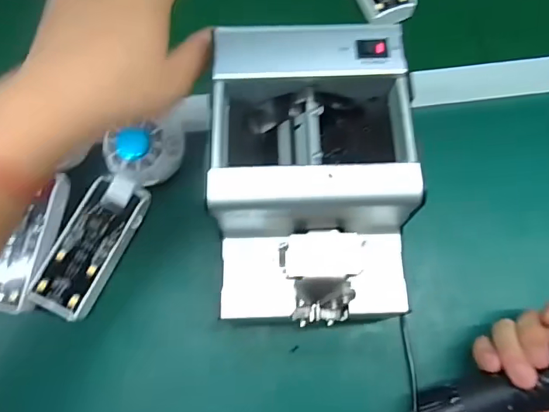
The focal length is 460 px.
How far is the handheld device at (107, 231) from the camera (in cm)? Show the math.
Endpoints: (171, 115), (69, 322)
Real span ≈ 18.5 cm
Span in the image = sqrt((171 - 69)^2 + (322 - 115)^2) = 231 px
Depth = focal length * real span / span in the image = 460 * 18.5 / 231 = 36.8 cm
